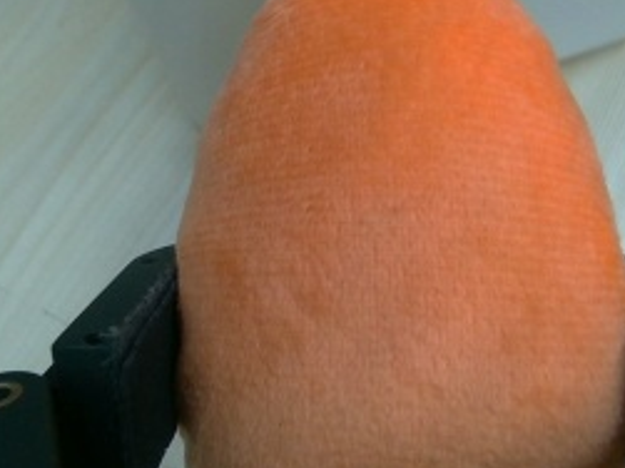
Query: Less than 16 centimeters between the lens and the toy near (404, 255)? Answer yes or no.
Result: Yes.
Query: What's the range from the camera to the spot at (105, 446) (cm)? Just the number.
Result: 6.7
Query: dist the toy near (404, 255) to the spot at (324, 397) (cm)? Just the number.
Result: 1.9
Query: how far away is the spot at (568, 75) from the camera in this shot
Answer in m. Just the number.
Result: 0.264
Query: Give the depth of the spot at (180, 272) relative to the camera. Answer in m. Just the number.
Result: 0.081
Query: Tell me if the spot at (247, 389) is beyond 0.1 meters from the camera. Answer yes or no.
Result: No.
